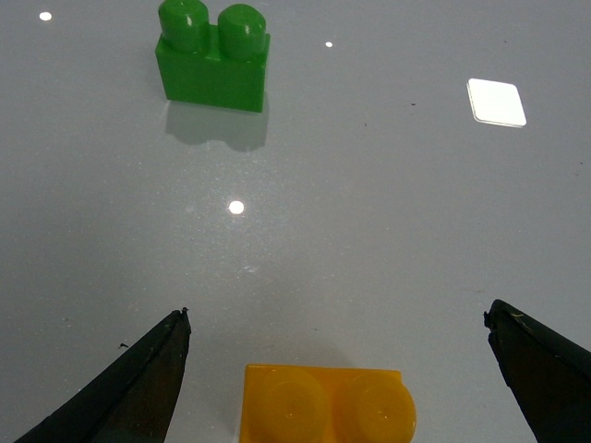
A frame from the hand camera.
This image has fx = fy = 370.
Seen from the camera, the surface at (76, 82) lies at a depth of 9.3 inches.
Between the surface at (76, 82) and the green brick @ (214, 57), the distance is 4.0 inches.
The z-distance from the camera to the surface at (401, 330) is 7.6 inches.
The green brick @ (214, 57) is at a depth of 8.1 inches.
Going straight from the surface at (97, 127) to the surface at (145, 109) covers 1.2 inches.
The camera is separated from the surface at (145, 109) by 9.2 inches.
